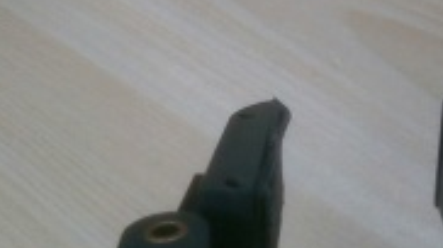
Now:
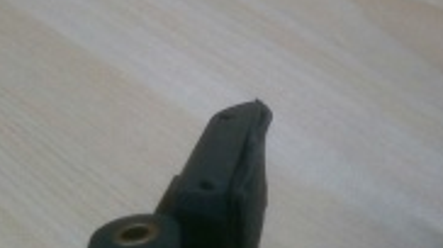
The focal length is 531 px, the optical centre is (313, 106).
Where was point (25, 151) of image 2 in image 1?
[52, 165]
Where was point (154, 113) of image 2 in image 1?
[168, 130]
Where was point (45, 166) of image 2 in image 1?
[70, 179]
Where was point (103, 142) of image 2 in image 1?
[122, 157]
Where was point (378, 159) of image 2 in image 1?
[370, 173]
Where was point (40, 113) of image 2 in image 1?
[64, 129]
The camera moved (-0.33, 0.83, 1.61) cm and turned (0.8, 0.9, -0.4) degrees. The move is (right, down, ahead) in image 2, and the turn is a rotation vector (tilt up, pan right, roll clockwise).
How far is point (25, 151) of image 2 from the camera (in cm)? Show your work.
Match in image 1: (52, 165)
Lens distortion: small
Corrected for the turn = (52, 165) rotated by (-0.8, -0.9, 0.4) degrees = (41, 171)
Shift in y = 171 - 151 = 20 px
Pixels from centre = 171 - 106 = 65 px
Depth = (focal length * move down - pixels from centre * move ahead) / shift = (531 * 0.83 - 65 * 1.61) / 20 = (440.73 - 104.65) / 20 = 336.08 / 20 = 16.8 cm
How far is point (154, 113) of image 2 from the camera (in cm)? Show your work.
Match in image 1: (168, 130)
Lens distortion: small
Corrected for the turn = (168, 130) rotated by (-0.8, -0.9, 0.4) degrees = (159, 137)
Shift in y = 137 - 113 = 24 px
Pixels from centre = 137 - 106 = 31 px
Depth = (focal length * move down - pixels from centre * move ahead) / shift = (531 * 0.83 - 31 * 1.61) / 24 = (440.73 - 49.91) / 24 = 390.82 / 24 = 16.3 cm
